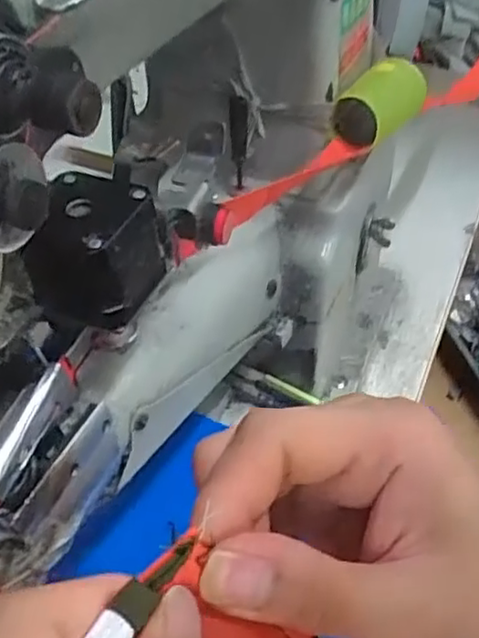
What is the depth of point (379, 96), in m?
0.42
